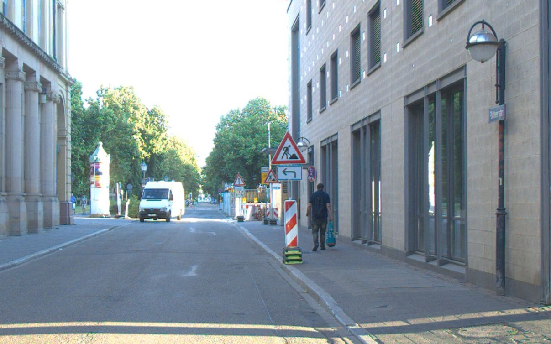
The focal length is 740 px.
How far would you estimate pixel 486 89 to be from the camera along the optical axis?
11712 millimetres

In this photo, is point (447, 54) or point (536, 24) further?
point (447, 54)

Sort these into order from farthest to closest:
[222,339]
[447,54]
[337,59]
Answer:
1. [337,59]
2. [447,54]
3. [222,339]

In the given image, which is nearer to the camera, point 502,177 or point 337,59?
point 502,177

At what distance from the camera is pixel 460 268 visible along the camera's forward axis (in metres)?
13.1

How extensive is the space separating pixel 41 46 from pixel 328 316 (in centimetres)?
2580

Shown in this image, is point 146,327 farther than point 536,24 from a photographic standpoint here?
No

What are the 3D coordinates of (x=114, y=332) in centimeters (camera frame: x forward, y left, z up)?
(830, 184, -176)

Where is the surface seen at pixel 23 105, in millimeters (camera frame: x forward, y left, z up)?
(29384, 10240, 2599)

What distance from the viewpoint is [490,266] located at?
11.5 metres

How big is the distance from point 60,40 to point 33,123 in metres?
7.95

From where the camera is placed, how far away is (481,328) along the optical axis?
334 inches

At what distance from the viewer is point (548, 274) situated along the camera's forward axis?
964cm

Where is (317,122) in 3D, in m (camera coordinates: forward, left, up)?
(28.88, -1.64, 1.82)

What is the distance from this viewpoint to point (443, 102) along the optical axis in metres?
14.6

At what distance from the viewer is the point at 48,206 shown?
32212 mm

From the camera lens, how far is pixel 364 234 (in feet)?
67.5

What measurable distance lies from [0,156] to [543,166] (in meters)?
19.3

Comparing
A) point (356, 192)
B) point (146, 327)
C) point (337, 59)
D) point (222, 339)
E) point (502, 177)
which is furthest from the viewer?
point (337, 59)

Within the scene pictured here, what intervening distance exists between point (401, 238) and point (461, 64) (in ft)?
16.5

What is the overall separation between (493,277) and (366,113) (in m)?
9.32

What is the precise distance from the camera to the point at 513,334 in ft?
26.2

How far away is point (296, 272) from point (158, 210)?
102 ft
